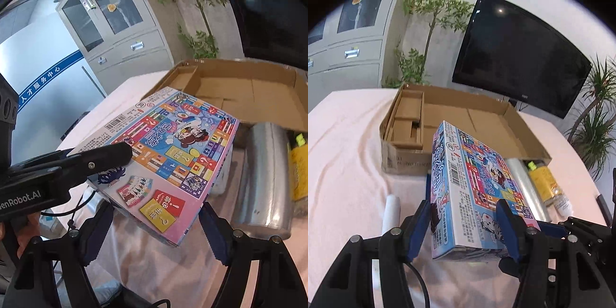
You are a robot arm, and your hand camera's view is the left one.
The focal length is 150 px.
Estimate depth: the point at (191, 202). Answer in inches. Approx. 4.1 inches
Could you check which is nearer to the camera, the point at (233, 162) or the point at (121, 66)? The point at (233, 162)
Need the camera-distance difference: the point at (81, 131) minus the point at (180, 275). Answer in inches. Approx. 16.5 inches
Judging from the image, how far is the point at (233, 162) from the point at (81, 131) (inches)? Approx. 22.8 inches
